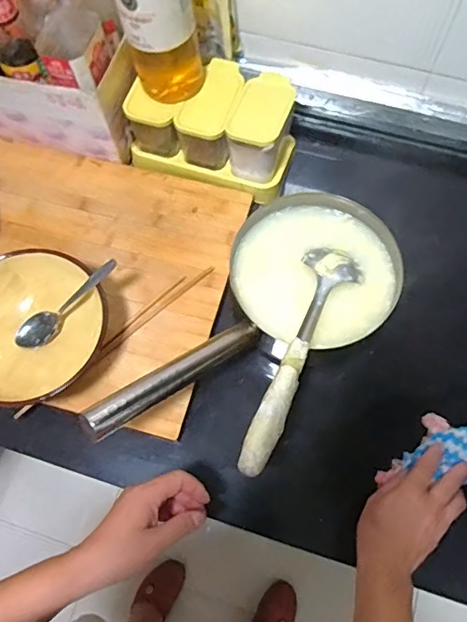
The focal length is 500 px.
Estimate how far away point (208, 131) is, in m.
0.621
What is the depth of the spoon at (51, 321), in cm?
57.4
